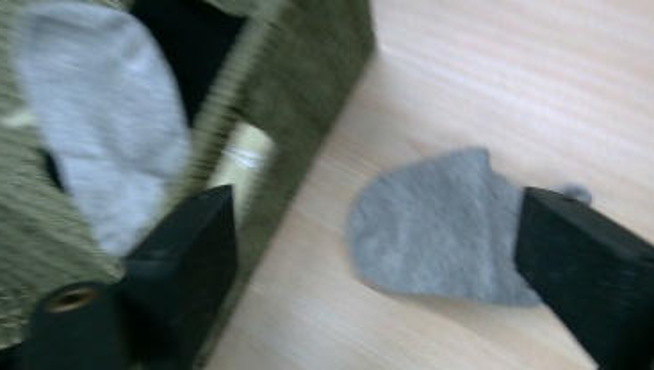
the grey sock seen at column 441, row 230 observed depth - 21.5 cm
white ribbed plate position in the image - no white ribbed plate in this image
